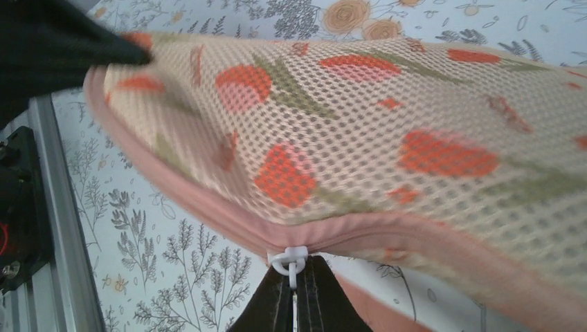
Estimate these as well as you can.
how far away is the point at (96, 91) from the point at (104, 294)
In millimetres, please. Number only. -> 194
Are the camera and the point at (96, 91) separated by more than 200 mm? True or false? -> False.
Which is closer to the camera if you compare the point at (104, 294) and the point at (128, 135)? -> point at (128, 135)
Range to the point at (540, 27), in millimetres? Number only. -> 197
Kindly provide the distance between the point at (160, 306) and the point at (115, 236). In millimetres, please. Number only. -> 85
